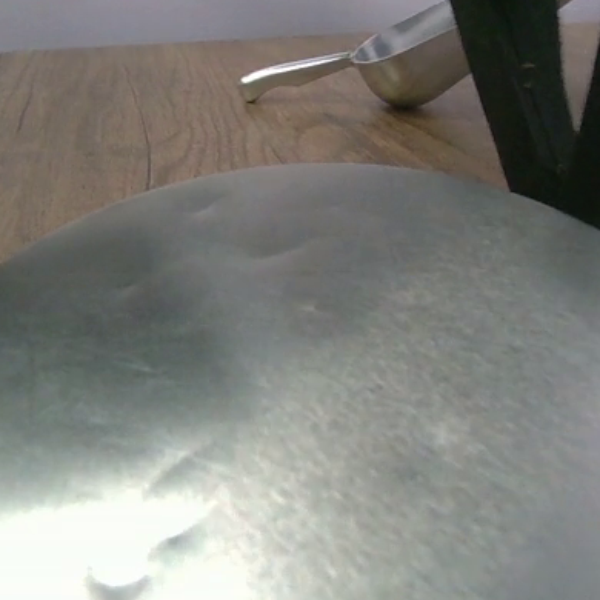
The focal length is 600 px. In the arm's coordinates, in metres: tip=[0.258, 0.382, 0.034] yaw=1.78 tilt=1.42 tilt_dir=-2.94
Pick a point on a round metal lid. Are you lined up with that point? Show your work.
Round metal lid: pixel (360, 423)
Going straight down, the gripper lands at: (314, 528)
Gap right in the picture ≈ 0.002 m
Gap up in the picture ≈ -0.023 m, ignoring height (the point only appears above the landing spot because of the viewpoint)
Picture right, in the arm's axes = (cos(yaw), sin(yaw)) = (cos(1.78), sin(1.78)) = (-0.208, 0.978)
Picture up, in the arm's axes = (-sin(yaw), cos(yaw)) = (-0.978, -0.208)
Move = gap right · picture right + gap up · picture up = 0.002 · (-0.208, 0.978) + (-0.023) · (-0.978, -0.208) = (0.022, 0.007) m
New position = tip + move = (0.258, 0.382) + (0.022, 0.007) = (0.280, 0.389) m
Length of the move = √(0.022² + 0.007²) = 0.023 m
Lined up (within 0.02 m)? 0.023 ≥ 0.02, so no
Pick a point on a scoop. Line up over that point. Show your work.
Scoop: pixel (411, 62)
Going straight down, the gripper lands at: (314, 528)
Gap right in the picture ≈ 0.051 m
Gap up in the picture ≈ 0.270 m
Picture right, in the arm's axes = (cos(yaw), sin(yaw)) = (cos(1.78), sin(1.78)) = (-0.208, 0.978)
Picture up, in the arm's axes = (-sin(yaw), cos(yaw)) = (-0.978, -0.208)
Move = gap right · picture right + gap up · picture up = 0.051 · (-0.208, 0.978) + 0.270 · (-0.978, -0.208) = (-0.275, -0.006) m
New position = tip + move = (0.258, 0.382) + (-0.275, -0.006) = (-0.017, 0.376) m
Length of the move = √((-0.275)² + (-0.006)²) = 0.275 m
Lined up before the move (within 0.02 m)? 0.275 ≥ 0.02, so no
